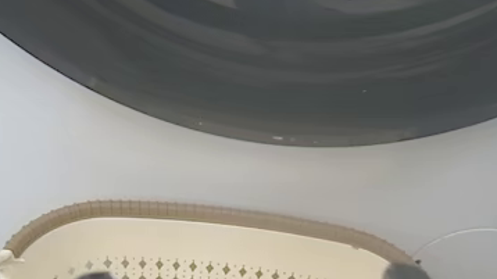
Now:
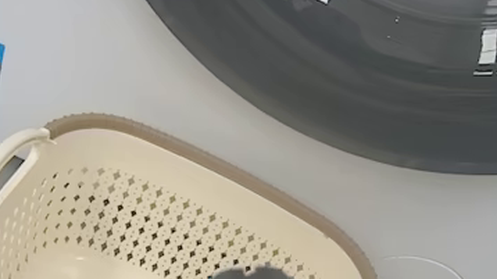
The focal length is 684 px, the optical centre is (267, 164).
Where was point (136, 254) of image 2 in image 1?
out of view
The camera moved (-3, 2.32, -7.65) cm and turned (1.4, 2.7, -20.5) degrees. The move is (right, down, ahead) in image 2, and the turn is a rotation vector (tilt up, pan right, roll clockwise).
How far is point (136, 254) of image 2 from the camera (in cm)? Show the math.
Same point in image 1: out of view, so can't triangulate
Estimated depth ≈ 58.4 cm
